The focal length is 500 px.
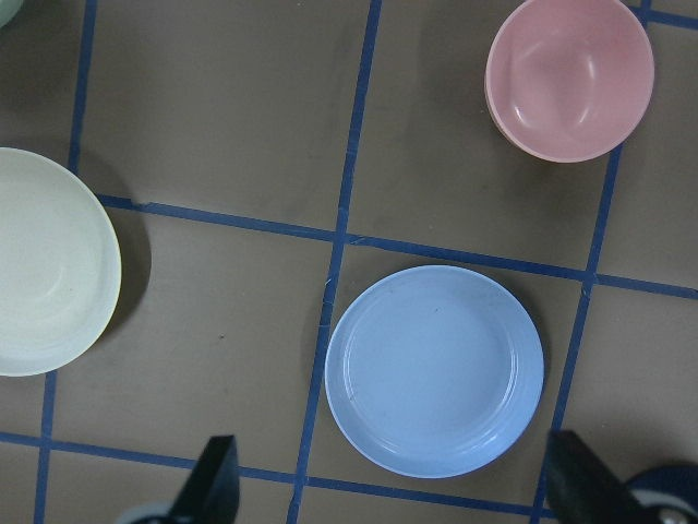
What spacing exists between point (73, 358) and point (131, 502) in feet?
0.53

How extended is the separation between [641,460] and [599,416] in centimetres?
6.6

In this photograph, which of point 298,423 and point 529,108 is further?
point 298,423

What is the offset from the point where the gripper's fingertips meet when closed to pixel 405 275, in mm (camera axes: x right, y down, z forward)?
(35, -44, 302)

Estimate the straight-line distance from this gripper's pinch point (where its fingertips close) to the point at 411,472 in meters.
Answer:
0.35

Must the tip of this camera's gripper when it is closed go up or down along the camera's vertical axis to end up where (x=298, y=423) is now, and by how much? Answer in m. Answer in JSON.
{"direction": "down", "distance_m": 0.099}

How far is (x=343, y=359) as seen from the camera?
1.554ft

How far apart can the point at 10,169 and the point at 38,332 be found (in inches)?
5.82

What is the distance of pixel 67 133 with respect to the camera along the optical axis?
0.45 m

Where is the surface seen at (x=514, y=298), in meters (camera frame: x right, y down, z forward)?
(0.144, 0.036, 0.456)

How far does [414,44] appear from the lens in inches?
17.72

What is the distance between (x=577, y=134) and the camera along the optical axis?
1.456 feet

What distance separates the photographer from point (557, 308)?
48.2cm

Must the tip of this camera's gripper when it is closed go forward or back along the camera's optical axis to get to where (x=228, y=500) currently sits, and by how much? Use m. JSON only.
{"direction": "back", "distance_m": 0.024}

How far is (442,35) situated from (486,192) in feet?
0.48

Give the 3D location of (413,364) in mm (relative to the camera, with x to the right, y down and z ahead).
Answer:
(56, 101, 482)

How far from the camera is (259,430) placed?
1.604 feet

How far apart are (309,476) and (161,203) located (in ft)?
0.98

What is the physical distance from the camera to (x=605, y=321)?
484 mm

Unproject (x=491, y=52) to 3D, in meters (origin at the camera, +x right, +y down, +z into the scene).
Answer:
(0.108, -0.164, 0.402)

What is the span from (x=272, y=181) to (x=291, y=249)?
0.212 feet

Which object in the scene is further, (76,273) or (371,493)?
(371,493)

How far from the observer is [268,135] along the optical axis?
0.46m

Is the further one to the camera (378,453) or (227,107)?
(378,453)

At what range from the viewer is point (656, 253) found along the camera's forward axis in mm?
477
